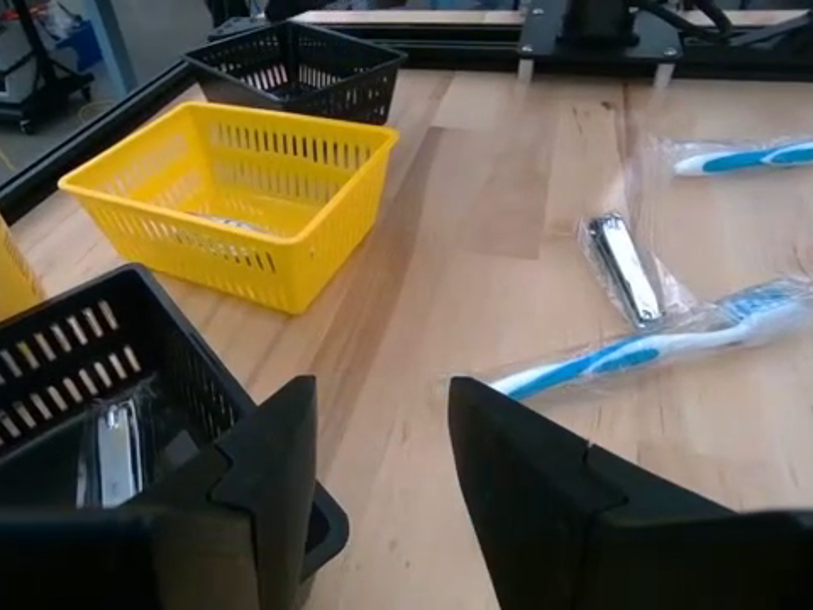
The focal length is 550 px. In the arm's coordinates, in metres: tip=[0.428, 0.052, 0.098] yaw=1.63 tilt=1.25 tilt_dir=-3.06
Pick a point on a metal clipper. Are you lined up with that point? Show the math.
Metal clipper: pixel (624, 268)
Going straight down, the gripper lands: below the image
Offset right in the image ≈ 0.127 m
Offset up in the image ≈ 0.154 m
Image right, in the arm's axes = (cos(yaw), sin(yaw)) = (cos(1.63), sin(1.63)) = (-0.059, 0.998)
Image up, in the arm's axes = (-sin(yaw), cos(yaw)) = (-0.998, -0.059)
Move = offset right · image right + offset up · image up = 0.127 · (-0.059, 0.998) + 0.154 · (-0.998, -0.059) = (-0.161, 0.118) m
Target = tip + move = (0.428, 0.052) + (-0.161, 0.118) = (0.267, 0.170) m
Length of the move = √((-0.161)² + 0.118²) = 0.200 m
Lined up (within 0.02 m)? 0.200 ≥ 0.02, so no
